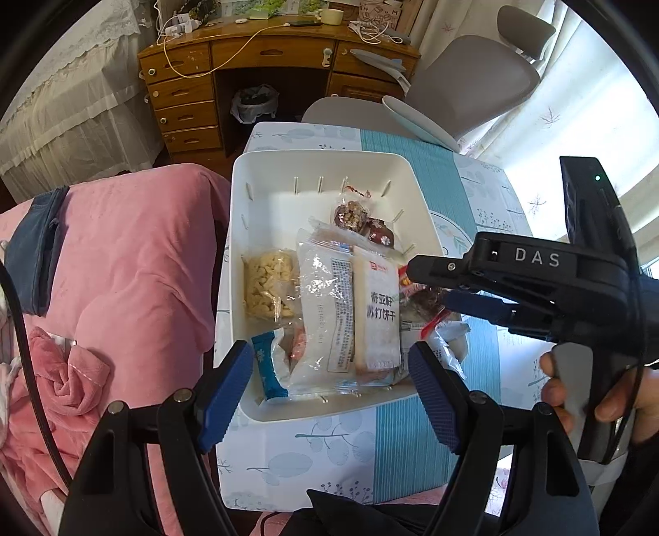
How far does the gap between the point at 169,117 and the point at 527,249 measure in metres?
1.397

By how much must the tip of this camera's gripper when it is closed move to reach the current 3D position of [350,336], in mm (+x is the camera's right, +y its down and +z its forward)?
(21, 16, 94)

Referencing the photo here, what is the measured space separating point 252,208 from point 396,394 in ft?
1.045

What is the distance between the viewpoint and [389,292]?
10.24 inches

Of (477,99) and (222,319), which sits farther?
(477,99)

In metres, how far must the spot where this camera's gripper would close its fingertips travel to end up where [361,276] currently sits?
0.119

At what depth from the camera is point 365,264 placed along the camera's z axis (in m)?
0.246

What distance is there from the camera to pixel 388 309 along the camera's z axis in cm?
25.4

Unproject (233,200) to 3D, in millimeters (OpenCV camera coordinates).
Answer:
(-109, -91, 267)

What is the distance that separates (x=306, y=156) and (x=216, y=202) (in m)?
0.400

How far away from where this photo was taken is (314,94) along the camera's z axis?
1.186 meters

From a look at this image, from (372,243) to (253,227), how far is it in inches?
6.74

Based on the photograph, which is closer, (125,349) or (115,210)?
(125,349)

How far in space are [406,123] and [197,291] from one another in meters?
0.592

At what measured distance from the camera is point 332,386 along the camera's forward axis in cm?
22.2

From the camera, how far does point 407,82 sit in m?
0.759

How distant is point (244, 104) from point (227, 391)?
4.951 feet

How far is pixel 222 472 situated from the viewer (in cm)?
23.4

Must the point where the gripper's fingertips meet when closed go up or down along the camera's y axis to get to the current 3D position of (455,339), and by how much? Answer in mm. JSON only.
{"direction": "down", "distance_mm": 33}

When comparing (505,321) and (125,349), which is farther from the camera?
(125,349)

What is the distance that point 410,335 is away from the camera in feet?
0.862

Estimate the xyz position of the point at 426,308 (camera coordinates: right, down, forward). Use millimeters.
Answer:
(100, 29, 245)

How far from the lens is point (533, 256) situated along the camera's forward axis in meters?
0.081

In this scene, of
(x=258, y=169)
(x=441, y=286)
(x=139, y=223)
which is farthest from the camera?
(x=139, y=223)

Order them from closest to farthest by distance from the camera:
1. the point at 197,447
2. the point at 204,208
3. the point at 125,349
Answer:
the point at 197,447
the point at 125,349
the point at 204,208

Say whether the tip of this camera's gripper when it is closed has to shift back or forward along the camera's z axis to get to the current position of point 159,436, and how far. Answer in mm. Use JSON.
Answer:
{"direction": "back", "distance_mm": 77}

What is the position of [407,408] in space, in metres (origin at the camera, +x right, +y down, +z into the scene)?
(0.107, 0.174, 0.301)
